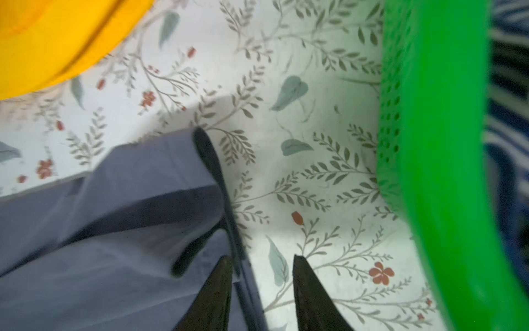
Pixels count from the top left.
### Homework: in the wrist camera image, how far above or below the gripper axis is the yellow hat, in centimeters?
10.7 up

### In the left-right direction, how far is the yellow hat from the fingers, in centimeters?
17.0 left

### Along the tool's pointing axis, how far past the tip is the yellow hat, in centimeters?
11.5

